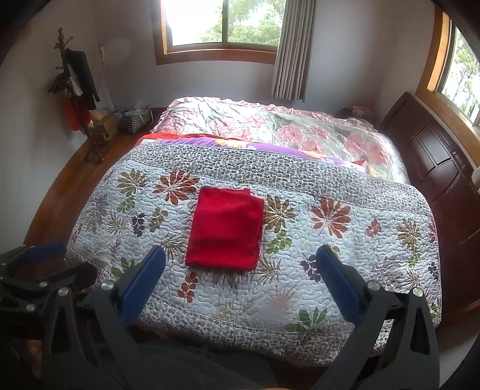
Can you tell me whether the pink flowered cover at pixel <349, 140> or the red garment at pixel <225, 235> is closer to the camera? The red garment.
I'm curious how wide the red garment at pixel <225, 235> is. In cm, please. 21.6 cm.
